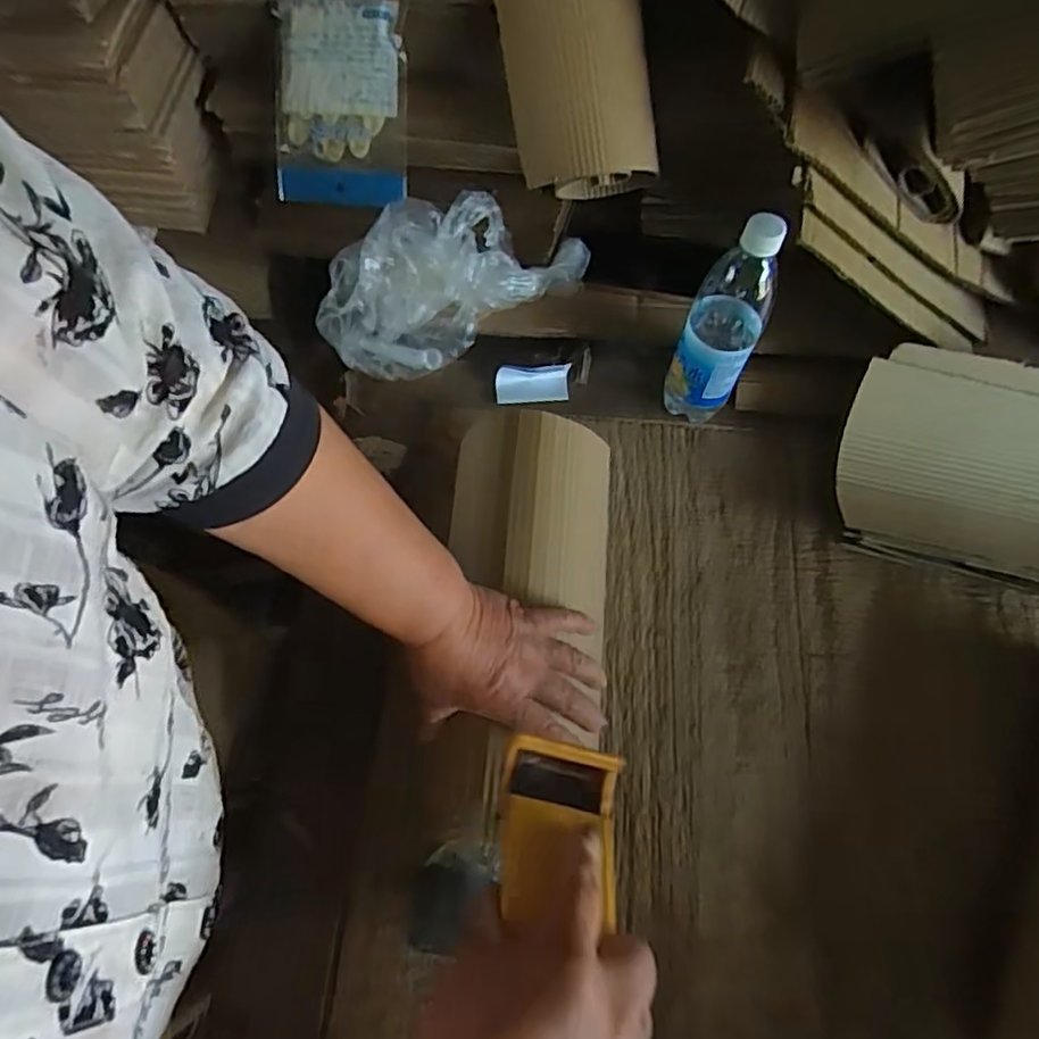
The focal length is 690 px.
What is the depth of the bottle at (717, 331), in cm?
63.6
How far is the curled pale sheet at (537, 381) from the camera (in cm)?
72.5
